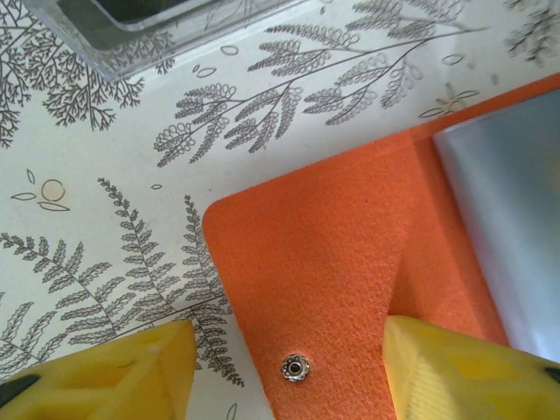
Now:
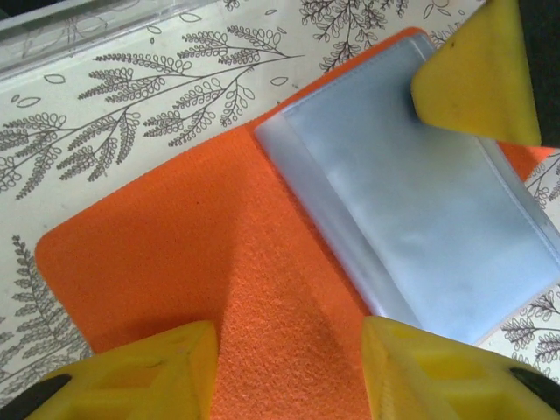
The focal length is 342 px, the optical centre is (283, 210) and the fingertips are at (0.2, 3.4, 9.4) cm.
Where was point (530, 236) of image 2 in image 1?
out of view
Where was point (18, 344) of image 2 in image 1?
[183, 288]
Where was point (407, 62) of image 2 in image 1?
out of view
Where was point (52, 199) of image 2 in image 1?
[218, 166]
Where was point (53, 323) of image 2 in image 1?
[210, 276]
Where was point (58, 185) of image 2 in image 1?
[223, 153]
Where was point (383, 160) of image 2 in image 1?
out of view
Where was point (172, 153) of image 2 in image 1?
[329, 134]
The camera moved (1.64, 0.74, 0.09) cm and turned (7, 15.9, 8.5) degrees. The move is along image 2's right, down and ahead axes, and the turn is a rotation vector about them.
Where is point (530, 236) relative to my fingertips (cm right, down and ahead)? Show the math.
Match in image 1: out of view, so can't triangulate
Depth by eye ≈ 11.3 cm
Right of the camera = (x - centre x) * depth / focal length = (530 - 283) * 11.3 / 342 = 8.2 cm
Down from the camera = (y - centre y) * depth / focal length = (236 - 210) * 11.3 / 342 = 0.9 cm
From the fingertips = (right, down, depth) - fingertips = (8.2, 0.9, 11.3) - (0.2, 3.4, 9.4) = (8.0, -2.5, 1.9) cm
Between the fingers? no
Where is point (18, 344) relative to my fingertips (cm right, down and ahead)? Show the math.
Match in image 1: (183, 288)
Lens distortion: small
Corrected for the turn = (183, 288) rotated by (-7, -15.9, -8.5) degrees = (80, 372)
Parallax in x = 80 - 18 = 62 px
Pixels from centre = 80 - 283 = -203 px
Depth = (focal length * move right - pixels from centre * move ahead) / parallax = (342 * 1.64 - (-203) * 0.09) / 62 = (560.88 - (-18.27)) / 62 = 579.15 / 62 = 9.3 cm
Right of the camera = (x - centre x) * depth / focal length = (18 - 283) * 9.3 / 342 = -7.2 cm
Down from the camera = (y - centre y) * depth / focal length = (344 - 210) * 9.3 / 342 = 3.6 cm
From the fingertips = (right, down, depth) - fingertips = (-7.2, 3.6, 9.3) - (0.2, 3.4, 9.4) = (-7.4, 0.2, -0.1) cm
Between the fingers? no
